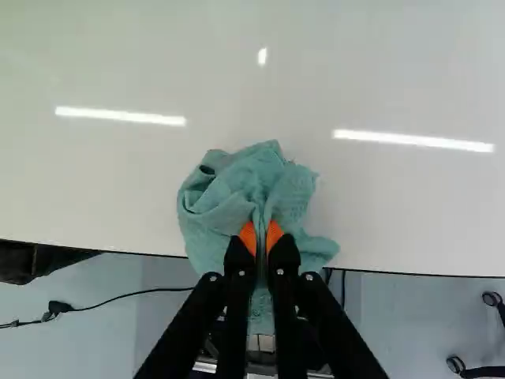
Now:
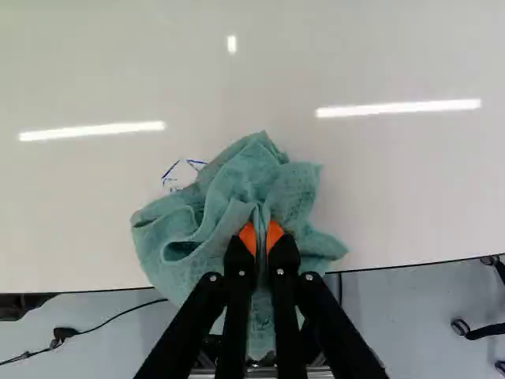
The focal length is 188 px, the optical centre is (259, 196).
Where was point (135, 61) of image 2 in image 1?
[229, 59]
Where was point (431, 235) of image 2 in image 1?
[471, 252]
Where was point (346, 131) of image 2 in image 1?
[407, 148]
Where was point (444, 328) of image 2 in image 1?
[440, 364]
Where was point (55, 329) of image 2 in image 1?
[50, 302]
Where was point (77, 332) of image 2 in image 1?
[72, 309]
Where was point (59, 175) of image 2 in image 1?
[145, 146]
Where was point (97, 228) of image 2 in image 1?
[172, 198]
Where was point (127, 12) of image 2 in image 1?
[226, 15]
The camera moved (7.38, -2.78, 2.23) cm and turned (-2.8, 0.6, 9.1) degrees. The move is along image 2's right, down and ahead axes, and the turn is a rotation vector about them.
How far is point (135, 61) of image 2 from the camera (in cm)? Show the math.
In image 1: (229, 59)
Lens distortion: small
Without the rotation = (229, 59) rotated by (2.8, -0.6, -9.1) degrees = (203, 51)
Disparity in x = 203 - 135 = 68 px
Pixels from centre = 203 - 259 = -56 px
Depth = (focal length · move right - pixels from centre · move ahead) / disparity = (188 · 7.38 - (-56) · 2.23) / 68 = (1387.44 - (-124.88)) / 68 = 1512.32 / 68 = 22.2 cm
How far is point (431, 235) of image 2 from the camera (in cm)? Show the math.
In image 1: (471, 252)
Lens distortion: too large to triangulate
Estimated depth ≈ 20.2 cm
